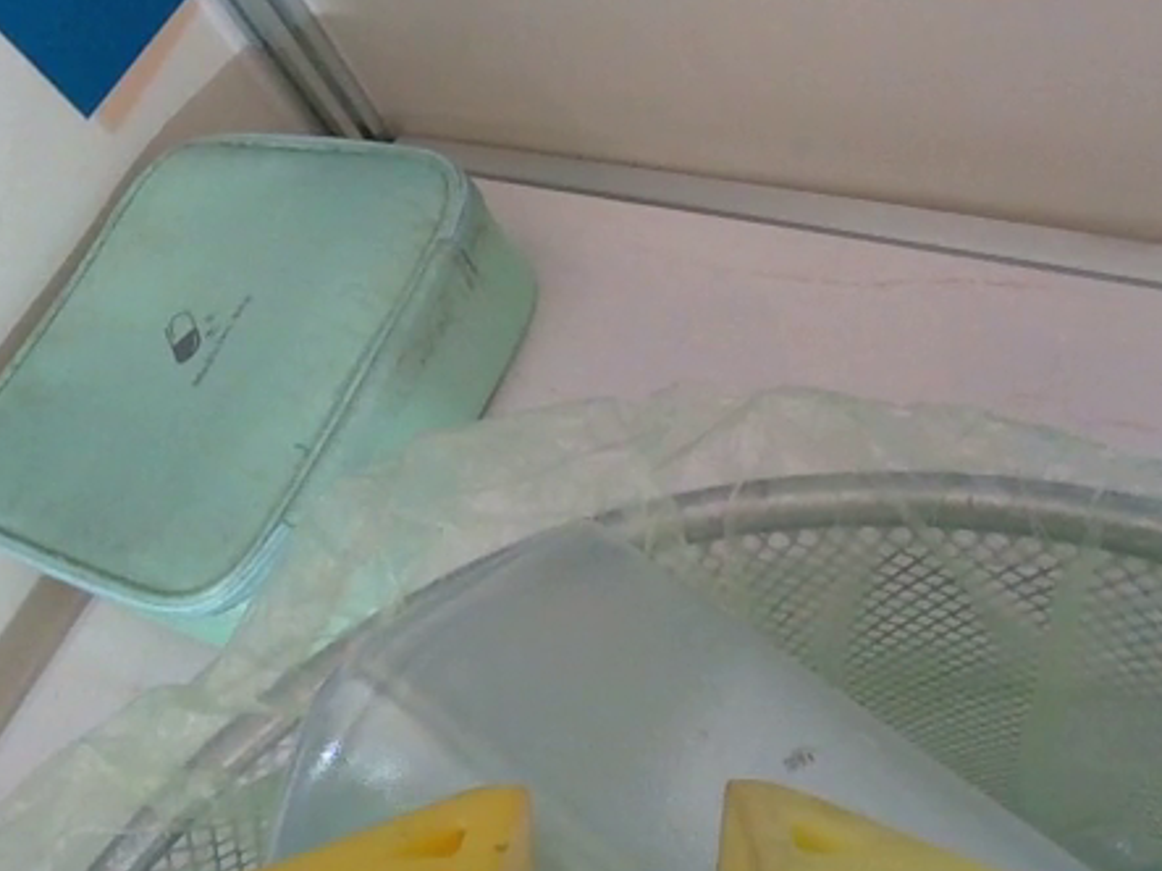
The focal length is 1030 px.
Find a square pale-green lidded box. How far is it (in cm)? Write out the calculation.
Location: (232, 365)
Edges: (101, 593), (411, 148)
Apparent span = sqrt((411 - 101)**2 + (593 - 148)**2) = 542 px
Physical span ~ 25.7 cm
Depth = focal length * physical span / apparent span = 1030 * 25.7 / 542 = 48.8 cm
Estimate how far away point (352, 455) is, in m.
0.456
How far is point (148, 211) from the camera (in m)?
0.565
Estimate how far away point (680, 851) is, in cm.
12.8
